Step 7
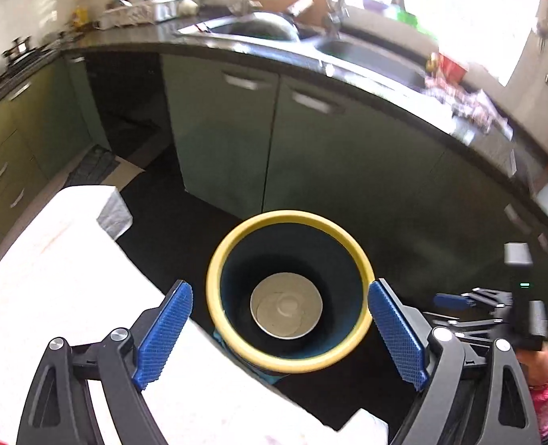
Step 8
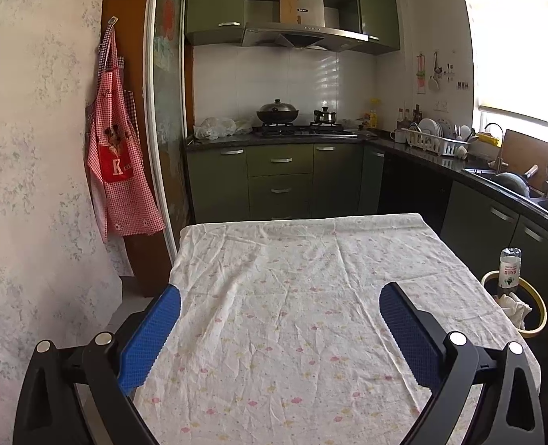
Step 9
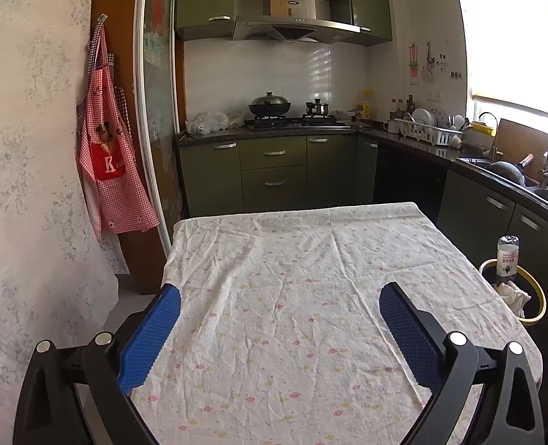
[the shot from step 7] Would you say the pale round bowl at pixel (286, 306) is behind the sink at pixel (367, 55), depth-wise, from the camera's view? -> no
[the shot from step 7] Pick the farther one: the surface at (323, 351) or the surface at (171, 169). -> The surface at (171, 169), by depth.
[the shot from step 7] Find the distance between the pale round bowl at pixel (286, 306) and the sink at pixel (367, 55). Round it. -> I'd say 80 cm.
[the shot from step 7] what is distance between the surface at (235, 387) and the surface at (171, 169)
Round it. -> It's about 101 cm.
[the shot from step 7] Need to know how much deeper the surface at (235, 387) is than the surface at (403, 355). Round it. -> Approximately 13 cm.
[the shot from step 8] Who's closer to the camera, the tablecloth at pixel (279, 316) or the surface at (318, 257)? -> I'd say the tablecloth at pixel (279, 316).
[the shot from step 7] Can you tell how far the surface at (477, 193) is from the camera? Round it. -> 43 cm or so.
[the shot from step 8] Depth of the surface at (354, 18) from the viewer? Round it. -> The depth is 143 cm.
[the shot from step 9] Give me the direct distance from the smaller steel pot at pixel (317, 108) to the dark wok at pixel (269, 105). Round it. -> About 42 cm, straight-line.
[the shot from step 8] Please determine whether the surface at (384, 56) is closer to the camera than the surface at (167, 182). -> no
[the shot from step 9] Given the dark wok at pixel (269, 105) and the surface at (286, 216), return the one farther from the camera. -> Farther: the dark wok at pixel (269, 105)
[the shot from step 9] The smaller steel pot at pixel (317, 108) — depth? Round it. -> Roughly 176 cm from the viewpoint.
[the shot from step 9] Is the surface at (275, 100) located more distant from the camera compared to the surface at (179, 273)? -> yes
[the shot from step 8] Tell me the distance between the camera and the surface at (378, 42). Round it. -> 146 cm, roughly.
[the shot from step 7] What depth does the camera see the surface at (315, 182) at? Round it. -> Estimated at 68 cm.
